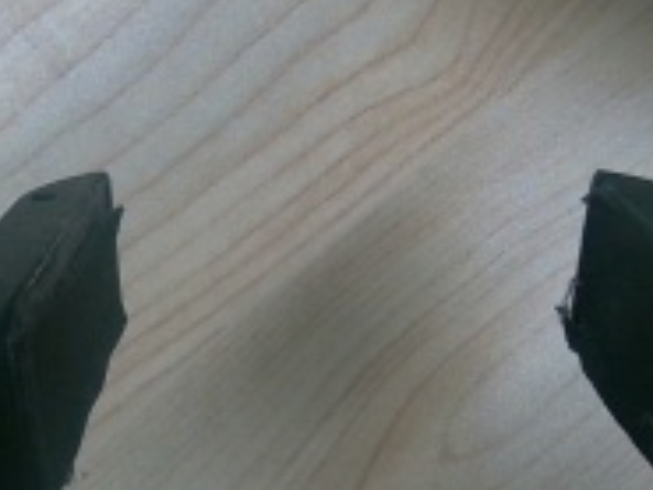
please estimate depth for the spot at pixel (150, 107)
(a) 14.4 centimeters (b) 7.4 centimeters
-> (a) 14.4 centimeters
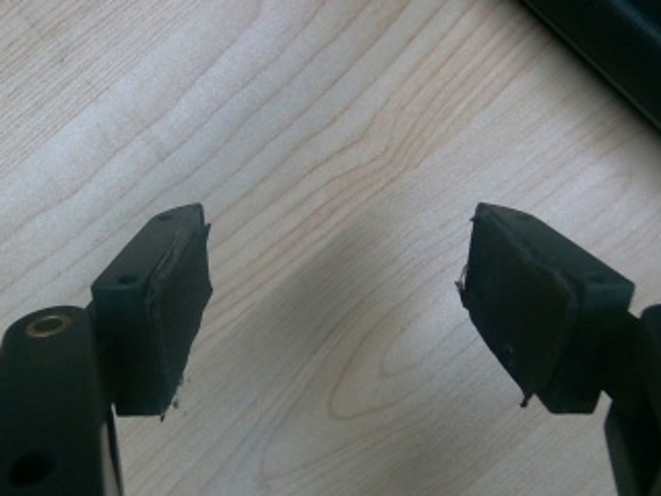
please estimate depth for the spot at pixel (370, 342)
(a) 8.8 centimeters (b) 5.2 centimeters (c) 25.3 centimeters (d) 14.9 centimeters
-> (d) 14.9 centimeters
